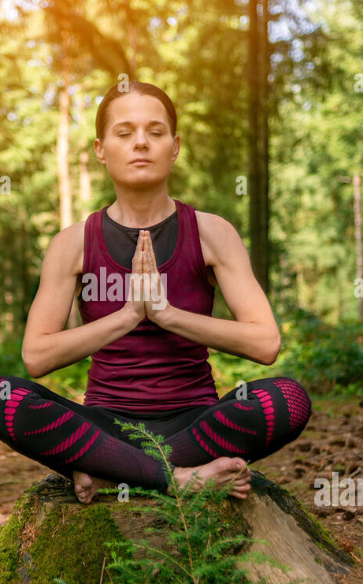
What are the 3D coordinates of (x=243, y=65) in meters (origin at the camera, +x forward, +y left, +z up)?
(16.57, -1.24, 4.55)

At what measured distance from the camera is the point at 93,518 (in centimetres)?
297

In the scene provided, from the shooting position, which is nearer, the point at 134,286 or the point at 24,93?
the point at 134,286

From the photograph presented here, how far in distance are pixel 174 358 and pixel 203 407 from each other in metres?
0.25

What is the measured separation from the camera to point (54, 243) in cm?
353

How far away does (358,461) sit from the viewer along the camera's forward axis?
6.00 meters

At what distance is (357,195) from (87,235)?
3943cm

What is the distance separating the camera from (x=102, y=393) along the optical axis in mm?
3516

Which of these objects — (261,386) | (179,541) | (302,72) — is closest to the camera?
(179,541)

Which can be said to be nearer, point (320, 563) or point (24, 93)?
point (320, 563)

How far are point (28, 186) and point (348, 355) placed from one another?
787 inches

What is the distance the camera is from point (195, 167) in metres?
20.3

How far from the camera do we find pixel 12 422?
10.0 feet

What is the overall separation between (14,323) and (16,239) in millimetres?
5930

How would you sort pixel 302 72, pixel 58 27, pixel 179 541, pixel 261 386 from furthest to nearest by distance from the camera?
pixel 302 72
pixel 58 27
pixel 261 386
pixel 179 541

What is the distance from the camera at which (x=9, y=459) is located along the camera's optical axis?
669 centimetres

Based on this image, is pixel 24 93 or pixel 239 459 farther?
pixel 24 93

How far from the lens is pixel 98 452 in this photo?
3.00m

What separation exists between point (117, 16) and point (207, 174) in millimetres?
8933

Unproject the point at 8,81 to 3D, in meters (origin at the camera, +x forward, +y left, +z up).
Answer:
(16.48, 3.56, 4.31)

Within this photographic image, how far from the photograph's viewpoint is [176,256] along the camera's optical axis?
3.55 metres

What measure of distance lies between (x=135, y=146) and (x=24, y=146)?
2329 cm

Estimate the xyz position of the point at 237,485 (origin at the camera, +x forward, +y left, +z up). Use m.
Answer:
(3.01, -0.21, -0.72)
